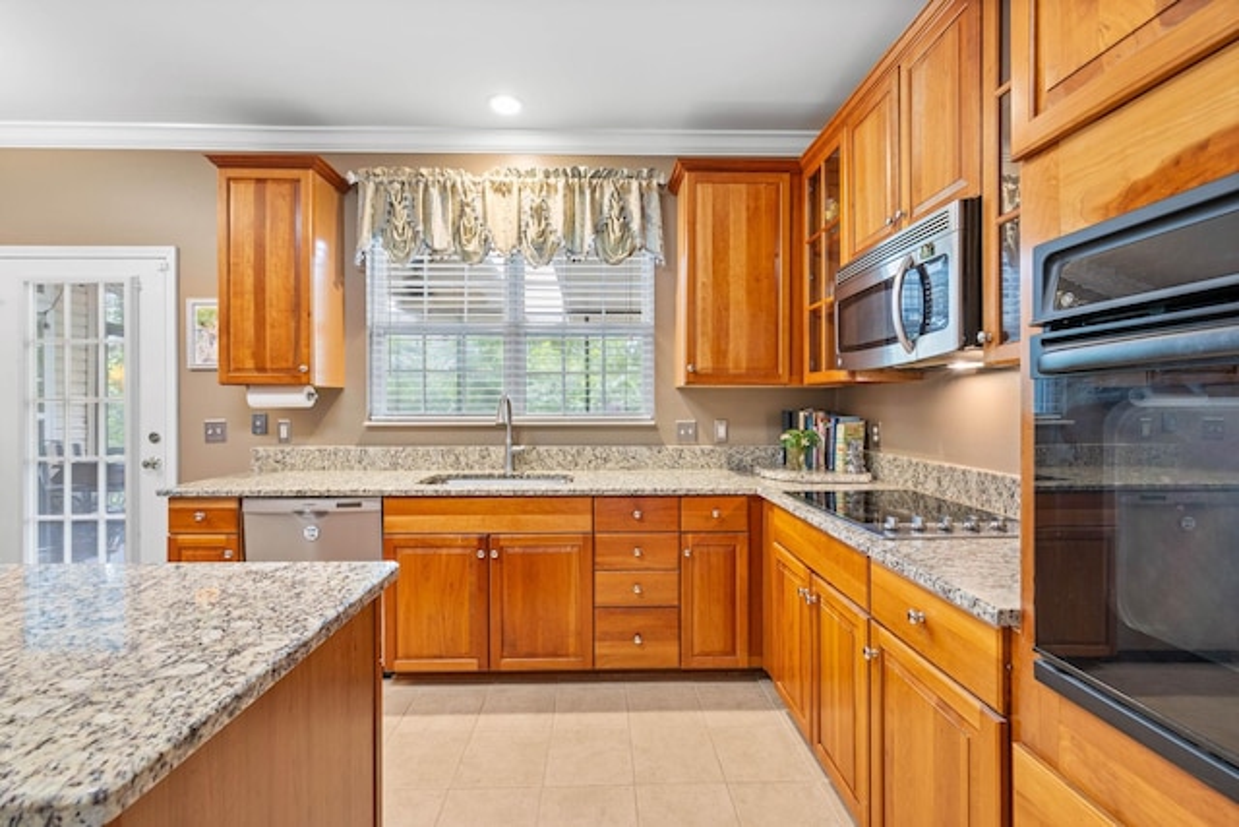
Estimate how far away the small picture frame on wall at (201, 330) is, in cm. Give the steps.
Opposite edges: (201, 298), (201, 370)
Physical span ≈ 36.9 cm
Span in pixels = 370 - 298 = 72 px
Focal length ≈ 630 px
Depth = focal length × physical span / span in pixels = 630 × 36.9 / 72 = 322.9 cm
